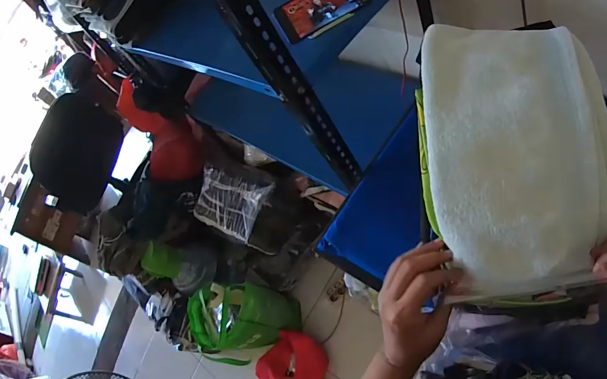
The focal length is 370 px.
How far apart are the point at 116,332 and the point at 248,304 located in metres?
1.260

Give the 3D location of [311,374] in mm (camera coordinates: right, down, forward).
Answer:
(-3, 691, 1260)

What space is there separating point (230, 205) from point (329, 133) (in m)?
0.715

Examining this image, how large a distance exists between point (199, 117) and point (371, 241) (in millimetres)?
1119

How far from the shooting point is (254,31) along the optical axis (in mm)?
470

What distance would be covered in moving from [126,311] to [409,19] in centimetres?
212.2

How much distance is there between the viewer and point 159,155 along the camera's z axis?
151.2 centimetres

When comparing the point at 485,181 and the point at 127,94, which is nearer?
the point at 485,181

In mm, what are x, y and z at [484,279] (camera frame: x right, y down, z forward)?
(160, 81, 289)

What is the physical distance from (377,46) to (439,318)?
0.907 metres

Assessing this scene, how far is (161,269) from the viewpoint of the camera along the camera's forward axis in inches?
54.40

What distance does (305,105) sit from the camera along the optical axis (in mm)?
602

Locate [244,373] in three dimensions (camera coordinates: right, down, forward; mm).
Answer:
(-302, 787, 1456)

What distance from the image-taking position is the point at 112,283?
2.348 metres

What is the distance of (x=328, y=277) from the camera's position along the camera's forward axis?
1.444 metres

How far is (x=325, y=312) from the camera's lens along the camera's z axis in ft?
4.578

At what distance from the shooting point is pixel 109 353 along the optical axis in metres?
1.817

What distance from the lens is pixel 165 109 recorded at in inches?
58.82

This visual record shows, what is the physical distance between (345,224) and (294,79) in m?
0.307
